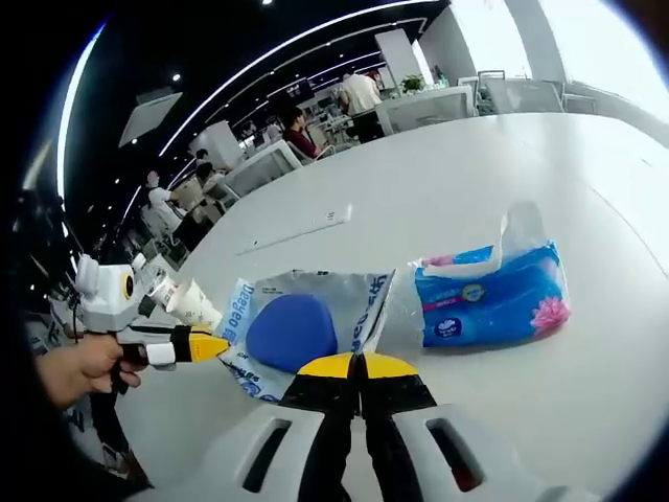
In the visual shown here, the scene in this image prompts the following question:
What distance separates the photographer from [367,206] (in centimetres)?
41.2

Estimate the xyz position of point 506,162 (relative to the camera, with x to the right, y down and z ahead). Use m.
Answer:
(0.329, -0.193, 0.351)

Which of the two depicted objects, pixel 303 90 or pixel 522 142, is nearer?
pixel 522 142

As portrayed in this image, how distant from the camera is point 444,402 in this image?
0.439ft

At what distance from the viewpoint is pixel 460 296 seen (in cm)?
15.9

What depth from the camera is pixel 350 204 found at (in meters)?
0.45

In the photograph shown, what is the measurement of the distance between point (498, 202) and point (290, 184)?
699 millimetres

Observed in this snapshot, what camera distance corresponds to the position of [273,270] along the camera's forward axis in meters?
0.37

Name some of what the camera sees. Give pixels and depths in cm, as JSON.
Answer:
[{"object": "blue tissue pack", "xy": [491, 298], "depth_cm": 14.7}]

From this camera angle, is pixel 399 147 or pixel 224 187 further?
pixel 224 187

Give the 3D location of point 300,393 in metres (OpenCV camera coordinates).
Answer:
(-0.019, 0.052, 0.069)

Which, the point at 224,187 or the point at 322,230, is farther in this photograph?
the point at 224,187

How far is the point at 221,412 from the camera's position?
7.27 inches

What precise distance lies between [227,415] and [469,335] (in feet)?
0.91

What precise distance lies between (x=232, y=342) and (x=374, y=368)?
0.682ft

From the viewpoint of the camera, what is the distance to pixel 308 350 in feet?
0.54

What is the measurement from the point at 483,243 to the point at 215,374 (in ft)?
1.31

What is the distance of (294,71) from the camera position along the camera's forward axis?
146.50 inches
